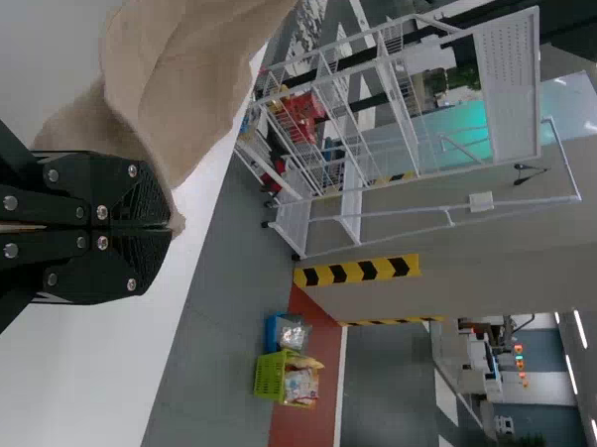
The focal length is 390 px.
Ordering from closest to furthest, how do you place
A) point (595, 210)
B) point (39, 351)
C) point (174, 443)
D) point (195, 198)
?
1. point (39, 351)
2. point (195, 198)
3. point (174, 443)
4. point (595, 210)

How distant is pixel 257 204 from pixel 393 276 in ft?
2.93

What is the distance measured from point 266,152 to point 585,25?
1.67 m

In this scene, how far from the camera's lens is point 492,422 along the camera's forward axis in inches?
435.21

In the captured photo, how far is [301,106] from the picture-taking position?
1.80 metres

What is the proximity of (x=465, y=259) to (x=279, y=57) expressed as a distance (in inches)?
78.64

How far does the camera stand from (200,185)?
630 millimetres

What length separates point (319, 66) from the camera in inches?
67.06

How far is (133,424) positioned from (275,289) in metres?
1.88

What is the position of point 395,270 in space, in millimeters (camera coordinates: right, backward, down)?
(556, -2244, 269)

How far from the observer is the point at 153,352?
1.612 ft

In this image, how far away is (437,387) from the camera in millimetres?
6053

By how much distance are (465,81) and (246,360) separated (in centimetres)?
933.2

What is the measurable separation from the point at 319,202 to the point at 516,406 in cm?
1154.1

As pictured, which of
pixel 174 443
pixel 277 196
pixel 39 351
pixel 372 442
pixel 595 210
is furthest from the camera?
pixel 372 442

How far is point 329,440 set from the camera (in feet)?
8.55

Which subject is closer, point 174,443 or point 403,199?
point 174,443

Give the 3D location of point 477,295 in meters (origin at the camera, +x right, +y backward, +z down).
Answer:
(1.086, -2.352, 0.441)

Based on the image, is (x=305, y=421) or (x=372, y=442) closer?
(x=305, y=421)

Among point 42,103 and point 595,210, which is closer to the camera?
point 42,103

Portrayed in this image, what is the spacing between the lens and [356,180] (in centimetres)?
242.7

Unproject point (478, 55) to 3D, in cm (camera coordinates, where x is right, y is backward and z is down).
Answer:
(65.1, -140.2, -60.9)

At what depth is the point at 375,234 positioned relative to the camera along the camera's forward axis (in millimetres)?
2417
